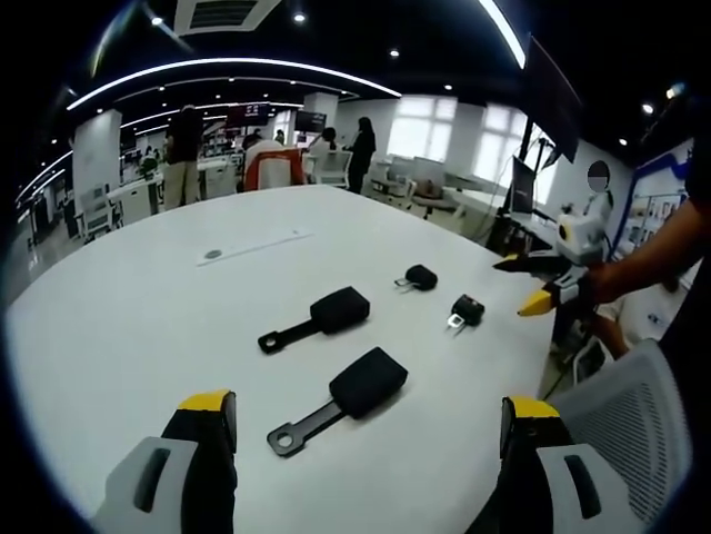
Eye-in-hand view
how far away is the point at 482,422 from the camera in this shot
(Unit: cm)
Roughly 21.3 cm.
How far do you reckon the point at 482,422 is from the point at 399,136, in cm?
About 589.7 cm apart.
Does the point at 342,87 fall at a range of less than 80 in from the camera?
nope
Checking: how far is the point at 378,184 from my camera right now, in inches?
Looks like 153.2 in.
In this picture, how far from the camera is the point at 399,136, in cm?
Its depth is about 472.0 cm.
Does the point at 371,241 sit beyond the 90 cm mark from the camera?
nope
